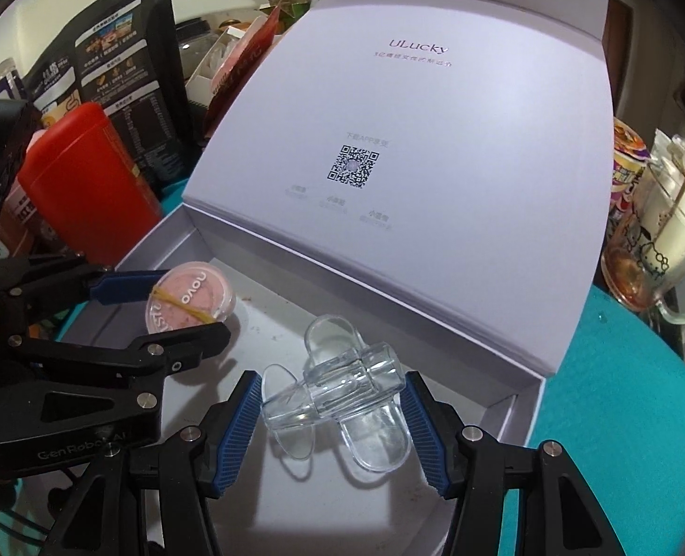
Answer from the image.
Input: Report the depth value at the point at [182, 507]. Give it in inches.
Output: around 1.6 inches
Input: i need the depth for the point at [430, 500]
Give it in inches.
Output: around 4.1 inches
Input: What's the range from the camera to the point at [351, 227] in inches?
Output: around 4.6 inches
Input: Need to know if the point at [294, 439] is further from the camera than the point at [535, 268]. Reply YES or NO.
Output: YES
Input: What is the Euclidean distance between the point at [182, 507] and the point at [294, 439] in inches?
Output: around 3.6 inches
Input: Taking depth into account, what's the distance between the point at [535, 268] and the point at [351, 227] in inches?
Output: around 2.9 inches
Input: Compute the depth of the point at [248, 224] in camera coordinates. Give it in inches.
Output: around 5.5 inches
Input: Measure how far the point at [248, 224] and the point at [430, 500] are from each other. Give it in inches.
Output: around 6.5 inches
